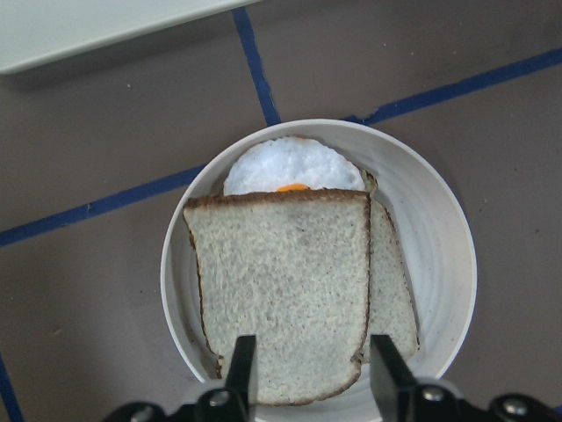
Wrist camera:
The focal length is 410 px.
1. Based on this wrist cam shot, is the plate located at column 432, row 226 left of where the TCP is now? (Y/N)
N
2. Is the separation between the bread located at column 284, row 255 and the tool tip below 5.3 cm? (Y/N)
N
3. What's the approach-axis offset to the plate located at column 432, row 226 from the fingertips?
4.6 in
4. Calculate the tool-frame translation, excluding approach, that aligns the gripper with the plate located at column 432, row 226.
3.4 in right and 1.4 in up
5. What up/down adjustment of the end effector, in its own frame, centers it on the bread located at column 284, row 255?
0.9 in up
